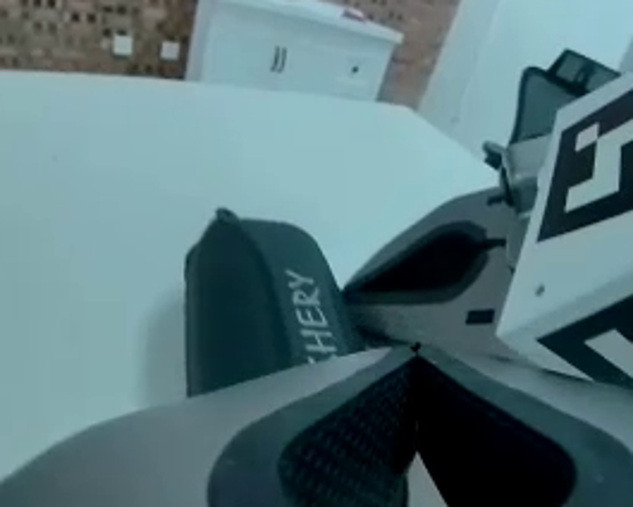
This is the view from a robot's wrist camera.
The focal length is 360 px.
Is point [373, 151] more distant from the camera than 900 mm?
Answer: No.
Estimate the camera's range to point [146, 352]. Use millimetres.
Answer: 185
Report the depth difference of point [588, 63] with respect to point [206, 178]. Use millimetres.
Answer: 763
